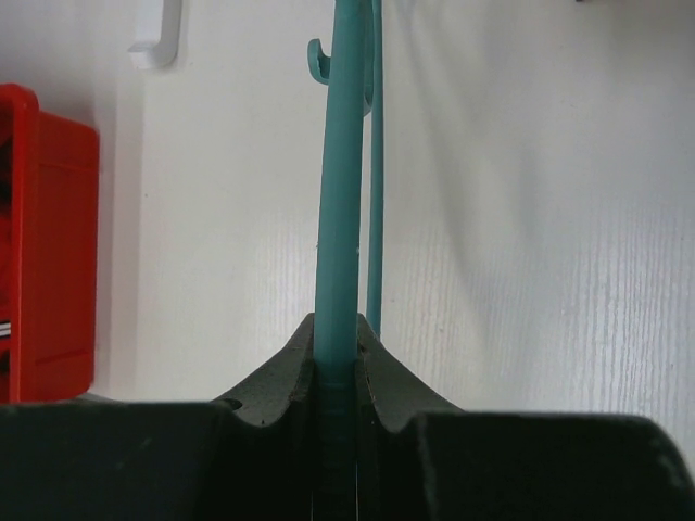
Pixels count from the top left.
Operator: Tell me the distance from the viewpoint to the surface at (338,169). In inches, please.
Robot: around 4.2 inches
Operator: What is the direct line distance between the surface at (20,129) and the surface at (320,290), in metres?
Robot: around 0.360 metres
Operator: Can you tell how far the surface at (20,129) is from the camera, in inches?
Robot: around 13.1 inches
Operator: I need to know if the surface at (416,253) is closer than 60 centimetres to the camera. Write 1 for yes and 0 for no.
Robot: 1
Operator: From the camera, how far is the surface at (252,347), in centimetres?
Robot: around 34.5 centimetres
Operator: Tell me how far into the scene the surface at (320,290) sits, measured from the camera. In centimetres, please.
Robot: around 10.2 centimetres
